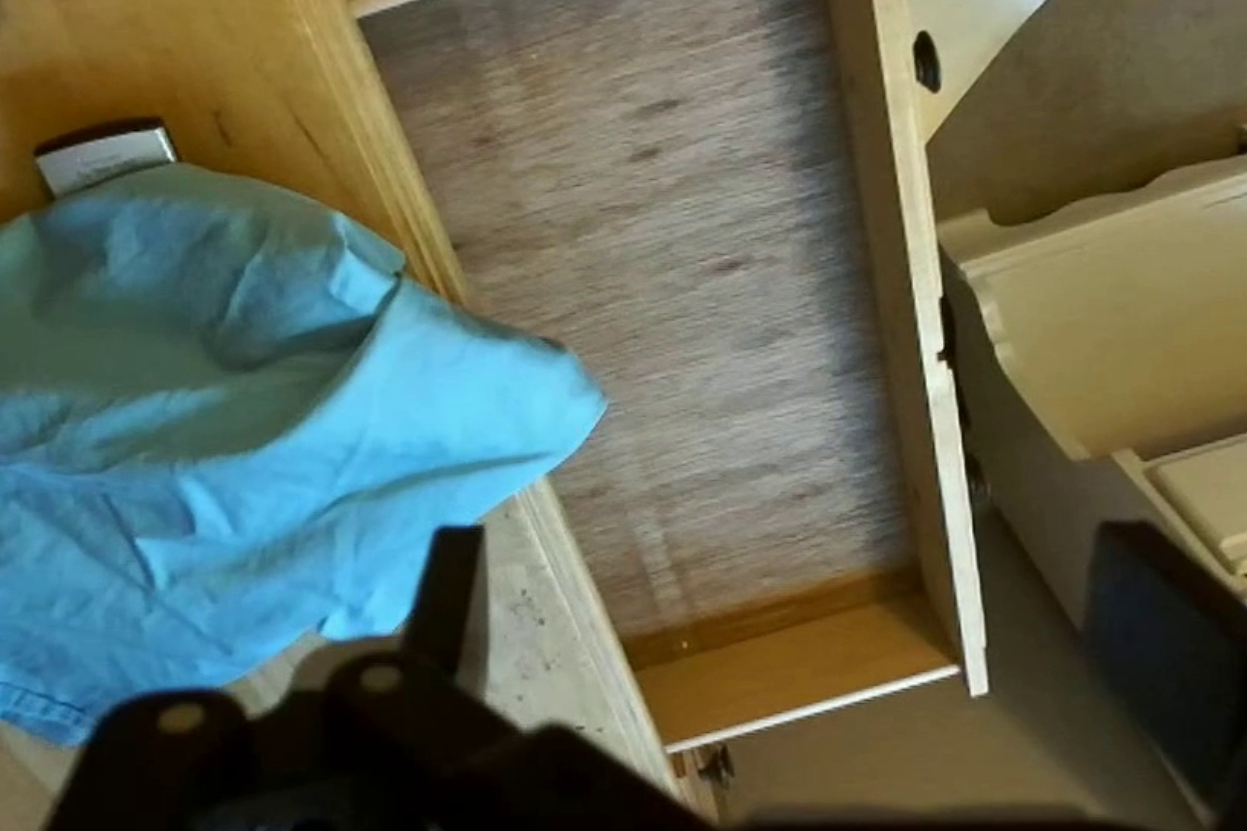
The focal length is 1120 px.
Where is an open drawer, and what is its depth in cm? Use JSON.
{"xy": [652, 245], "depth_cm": 62.5}
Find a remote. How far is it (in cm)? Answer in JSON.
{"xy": [109, 155], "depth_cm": 43.0}
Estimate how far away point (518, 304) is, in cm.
63.8
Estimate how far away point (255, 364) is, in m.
0.44
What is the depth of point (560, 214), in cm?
61.1
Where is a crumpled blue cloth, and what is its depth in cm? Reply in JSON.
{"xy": [132, 425], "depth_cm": 43.8}
